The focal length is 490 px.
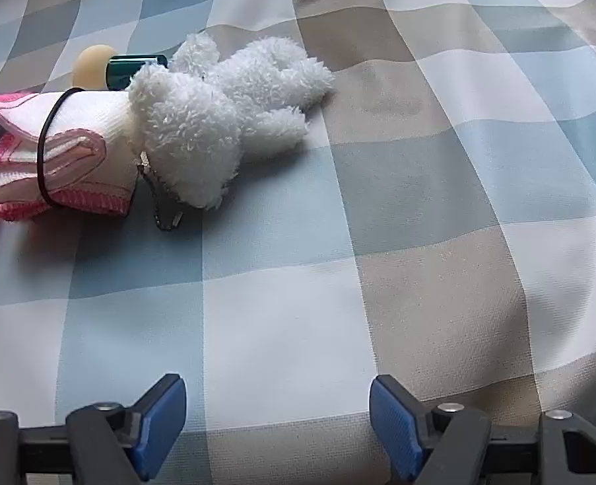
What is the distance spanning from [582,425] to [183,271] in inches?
6.30

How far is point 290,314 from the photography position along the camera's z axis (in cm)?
18.7

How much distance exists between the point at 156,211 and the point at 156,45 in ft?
0.519

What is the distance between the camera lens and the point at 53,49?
1.123ft

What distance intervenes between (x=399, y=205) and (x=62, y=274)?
0.505 ft

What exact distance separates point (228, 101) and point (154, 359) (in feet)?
0.367

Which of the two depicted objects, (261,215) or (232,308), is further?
(261,215)

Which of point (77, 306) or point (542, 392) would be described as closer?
point (542, 392)

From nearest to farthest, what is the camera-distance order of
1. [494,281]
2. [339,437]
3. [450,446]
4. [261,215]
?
1. [450,446]
2. [339,437]
3. [494,281]
4. [261,215]

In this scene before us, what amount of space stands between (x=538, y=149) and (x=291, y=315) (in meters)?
0.146

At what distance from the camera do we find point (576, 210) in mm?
196

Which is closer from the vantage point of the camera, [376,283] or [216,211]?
[376,283]

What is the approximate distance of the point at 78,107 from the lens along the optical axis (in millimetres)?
204

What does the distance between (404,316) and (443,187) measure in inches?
2.55

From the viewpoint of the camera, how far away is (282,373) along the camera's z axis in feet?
0.569

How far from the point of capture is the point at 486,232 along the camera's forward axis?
19.4cm

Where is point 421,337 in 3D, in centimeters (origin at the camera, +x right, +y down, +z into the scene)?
(4.5, 3.5, 17.5)

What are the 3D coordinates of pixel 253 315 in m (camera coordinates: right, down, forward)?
(-0.017, 0.028, 0.187)

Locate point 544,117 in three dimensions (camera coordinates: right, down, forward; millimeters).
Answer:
(130, -67, 233)

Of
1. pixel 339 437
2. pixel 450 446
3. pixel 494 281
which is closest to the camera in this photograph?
pixel 450 446

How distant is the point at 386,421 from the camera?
12.1 centimetres

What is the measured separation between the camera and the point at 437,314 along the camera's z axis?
0.179 metres

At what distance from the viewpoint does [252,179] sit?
22.6 centimetres
